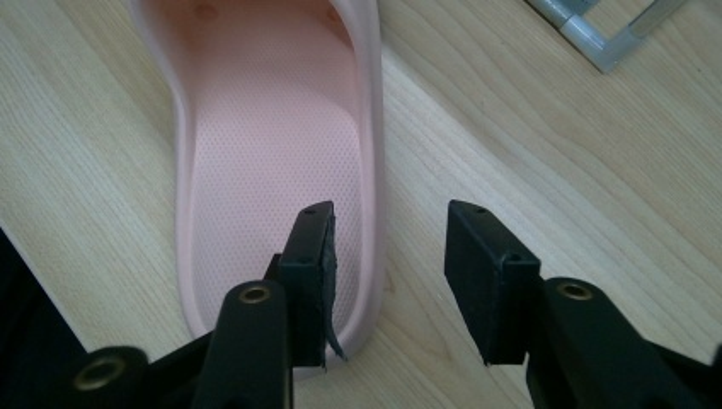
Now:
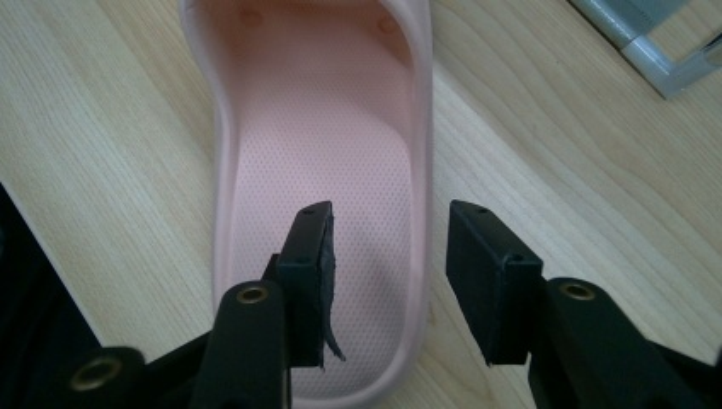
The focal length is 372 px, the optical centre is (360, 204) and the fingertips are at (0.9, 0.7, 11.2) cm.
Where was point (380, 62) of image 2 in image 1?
[328, 47]
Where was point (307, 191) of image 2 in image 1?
[264, 173]
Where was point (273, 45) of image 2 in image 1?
[227, 36]
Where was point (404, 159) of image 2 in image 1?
[354, 136]
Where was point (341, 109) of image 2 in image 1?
[293, 94]
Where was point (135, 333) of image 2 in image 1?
[105, 316]
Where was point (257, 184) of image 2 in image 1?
[216, 168]
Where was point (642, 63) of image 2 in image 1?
[579, 40]
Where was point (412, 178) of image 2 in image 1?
[361, 152]
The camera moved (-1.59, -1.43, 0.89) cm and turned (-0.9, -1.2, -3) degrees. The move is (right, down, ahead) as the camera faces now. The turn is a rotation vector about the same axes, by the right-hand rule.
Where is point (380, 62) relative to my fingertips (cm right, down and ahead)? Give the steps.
Same point in image 1: (328, 47)
Lens distortion: small
Without the rotation = (328, 47) rotated by (0.9, 1.2, 3) degrees = (344, 39)
Parallax in x = 344 - 380 = -36 px
Pixels from centre = 344 - 360 = -16 px
Depth = (focal length * move right - pixels from centre * move ahead) / parallax = (372 * (-1.59) - (-16) * 0.89) / (-36) = (-591.48 - (-14.24)) / (-36) = -577.24 / (-36) = 16.0 cm
Right of the camera = (x - centre x) * depth / focal length = (380 - 360) * 16.0 / 372 = 0.9 cm
Down from the camera = (y - centre y) * depth / focal length = (62 - 204) * 16.0 / 372 = -6.1 cm
Offset = (right, down, depth) - fingertips = (0.9, -6.1, 16.0) - (0.9, 0.7, 11.2) = (0.0, -6.8, 4.8) cm
Between the fingers? no
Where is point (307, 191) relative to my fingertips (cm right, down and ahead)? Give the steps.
Same point in image 1: (264, 173)
Lens distortion: small
Without the rotation = (264, 173) rotated by (0.9, 1.2, 3) degrees = (274, 163)
Parallax in x = 274 - 307 = -33 px
Pixels from centre = 274 - 360 = -86 px
Depth = (focal length * move right - pixels from centre * move ahead) / parallax = (372 * (-1.59) - (-86) * 0.89) / (-33) = (-591.48 - (-76.54)) / (-33) = -514.94 / (-33) = 15.6 cm
Right of the camera = (x - centre x) * depth / focal length = (307 - 360) * 15.6 / 372 = -2.2 cm
Down from the camera = (y - centre y) * depth / focal length = (191 - 204) * 15.6 / 372 = -0.5 cm
Offset = (right, down, depth) - fingertips = (-2.2, -0.5, 15.6) - (0.9, 0.7, 11.2) = (-3.1, -1.2, 4.4) cm
Between the fingers? no
